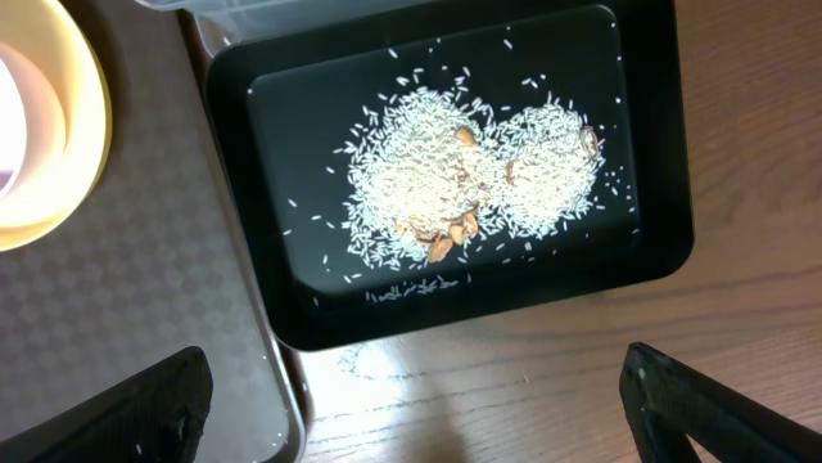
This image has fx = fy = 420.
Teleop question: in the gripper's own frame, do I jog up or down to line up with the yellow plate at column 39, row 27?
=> Up
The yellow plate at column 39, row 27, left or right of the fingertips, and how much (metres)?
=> Left: 0.226 m
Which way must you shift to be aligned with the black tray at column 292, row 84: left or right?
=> Left
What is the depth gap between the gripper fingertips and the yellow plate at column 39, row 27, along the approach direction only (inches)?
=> 8.2 in
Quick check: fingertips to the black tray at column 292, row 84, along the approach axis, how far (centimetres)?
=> 21.3 cm
